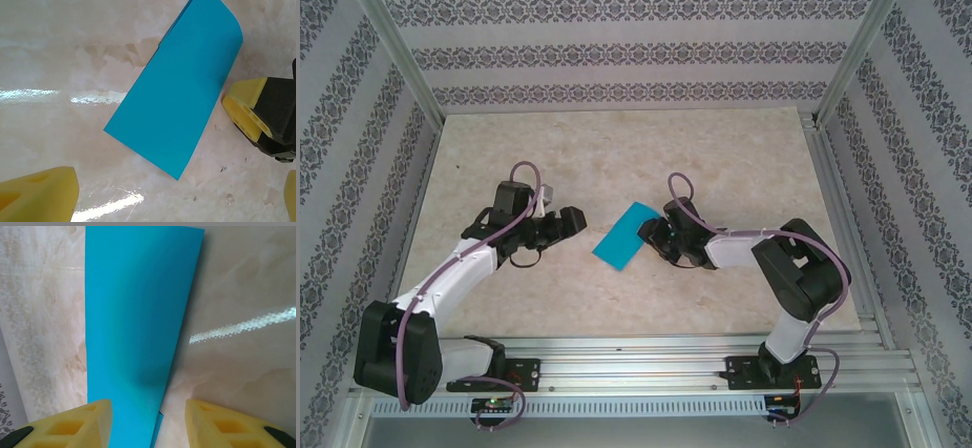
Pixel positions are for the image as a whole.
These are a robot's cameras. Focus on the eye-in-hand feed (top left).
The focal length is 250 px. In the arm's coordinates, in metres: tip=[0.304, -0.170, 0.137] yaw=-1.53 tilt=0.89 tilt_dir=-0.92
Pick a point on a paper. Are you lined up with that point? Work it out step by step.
Paper: at (177, 84)
Spot straight below the gripper: (62, 136)
Error right in the image: about 0.112 m
Error up in the image: about 0.039 m
Image right, in the arm's axes = (cos(yaw), sin(yaw)) = (cos(-1.53), sin(-1.53)) = (0.041, -0.999)
Image up, in the arm's axes = (-sin(yaw), cos(yaw)) = (0.999, 0.041)
Move = error right * image right + error up * image up = 0.112 * (0.041, -0.999) + 0.039 * (0.999, 0.041) = (0.044, -0.110) m
New position = tip + move = (0.304, -0.170) + (0.044, -0.110) = (0.348, -0.280) m
Distance to move = sqrt(0.044^2 + (-0.110)^2) = 0.118 m
Lined up (within 0.02 m)? 0.118 >= 0.02, so no
